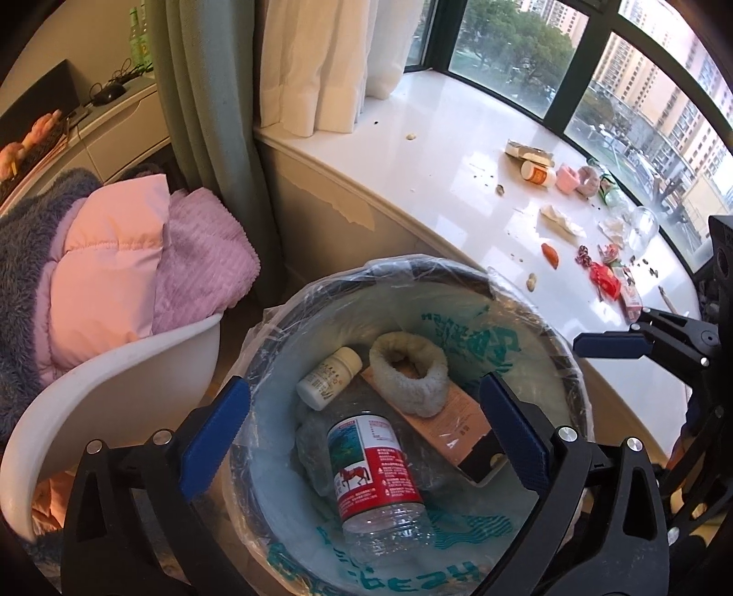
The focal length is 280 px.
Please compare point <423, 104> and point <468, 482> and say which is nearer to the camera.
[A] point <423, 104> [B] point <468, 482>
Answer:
[B] point <468, 482>
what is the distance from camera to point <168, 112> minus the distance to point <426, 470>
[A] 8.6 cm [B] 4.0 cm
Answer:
[A] 8.6 cm
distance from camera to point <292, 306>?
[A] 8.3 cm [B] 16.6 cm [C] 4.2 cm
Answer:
[B] 16.6 cm
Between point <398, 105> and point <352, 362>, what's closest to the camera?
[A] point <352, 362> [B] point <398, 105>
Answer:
[A] point <352, 362>
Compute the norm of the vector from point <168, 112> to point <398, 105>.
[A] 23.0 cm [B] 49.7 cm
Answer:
[B] 49.7 cm
